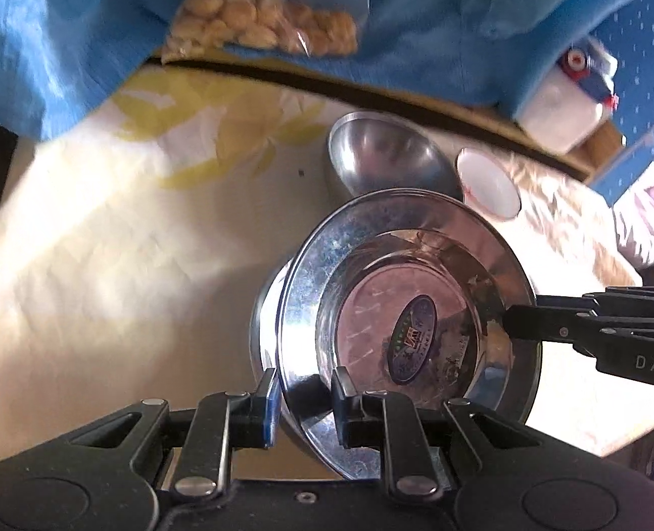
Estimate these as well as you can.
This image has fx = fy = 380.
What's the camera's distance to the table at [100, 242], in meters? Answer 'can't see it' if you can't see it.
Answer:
0.222
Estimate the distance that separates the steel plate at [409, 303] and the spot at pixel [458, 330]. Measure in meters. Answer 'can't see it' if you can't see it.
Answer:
0.034
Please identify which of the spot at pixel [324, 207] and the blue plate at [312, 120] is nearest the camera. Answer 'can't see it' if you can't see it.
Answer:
can't see it
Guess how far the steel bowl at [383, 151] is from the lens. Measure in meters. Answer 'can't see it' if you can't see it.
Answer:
0.318
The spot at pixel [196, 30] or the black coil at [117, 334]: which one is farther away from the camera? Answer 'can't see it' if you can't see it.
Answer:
can't see it
